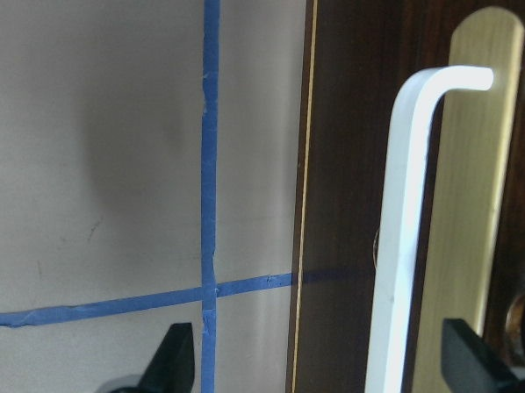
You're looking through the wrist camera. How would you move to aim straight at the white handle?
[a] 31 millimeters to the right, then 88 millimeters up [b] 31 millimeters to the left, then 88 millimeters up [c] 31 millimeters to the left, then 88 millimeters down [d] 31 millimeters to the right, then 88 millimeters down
a
